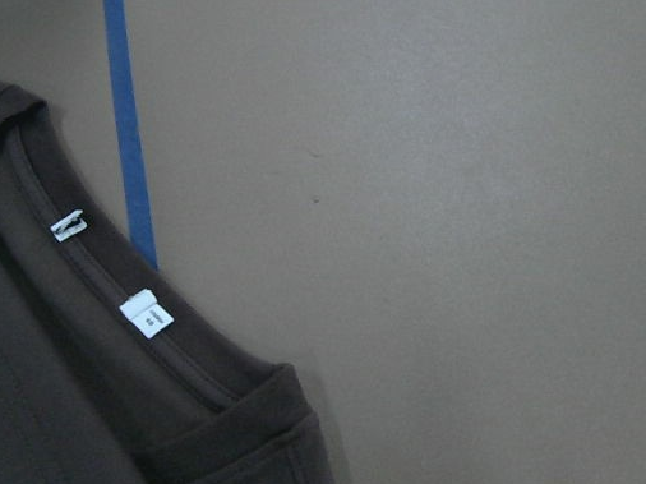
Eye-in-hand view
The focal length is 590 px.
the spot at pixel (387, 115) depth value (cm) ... 25.7
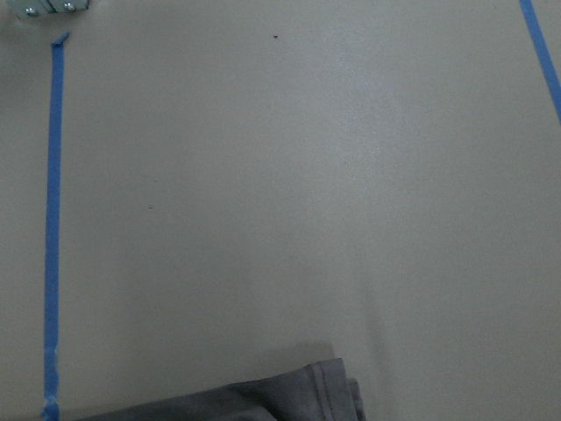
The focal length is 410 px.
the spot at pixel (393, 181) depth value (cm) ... 30.7
